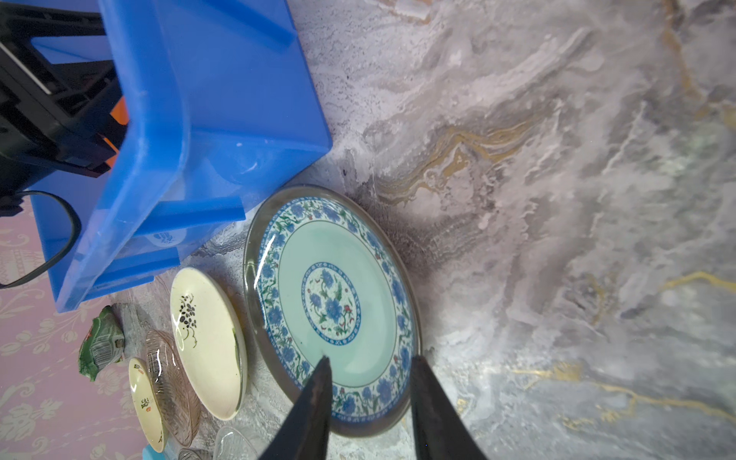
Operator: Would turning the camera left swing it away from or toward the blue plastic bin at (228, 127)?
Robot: toward
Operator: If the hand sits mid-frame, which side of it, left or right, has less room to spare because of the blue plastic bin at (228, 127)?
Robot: left
